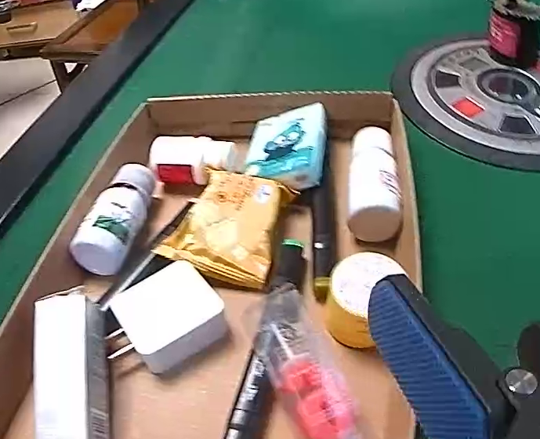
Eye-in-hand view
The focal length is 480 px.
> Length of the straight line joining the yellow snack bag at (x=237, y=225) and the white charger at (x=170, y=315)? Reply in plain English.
They're about 68 millimeters apart.
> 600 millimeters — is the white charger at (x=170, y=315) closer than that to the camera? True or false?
true
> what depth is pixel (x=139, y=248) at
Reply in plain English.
Pixel (x=139, y=248) sits about 300 millimeters away.
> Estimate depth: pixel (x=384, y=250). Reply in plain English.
Maybe 288 millimeters.
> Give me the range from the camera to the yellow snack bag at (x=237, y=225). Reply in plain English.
I'd say 278 millimeters.
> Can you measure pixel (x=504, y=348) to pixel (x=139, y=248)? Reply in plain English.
Around 228 millimeters.
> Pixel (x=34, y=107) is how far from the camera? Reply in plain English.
That's 1918 millimeters.
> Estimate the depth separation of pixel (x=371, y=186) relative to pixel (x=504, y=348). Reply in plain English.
Depth difference is 46 millimeters.
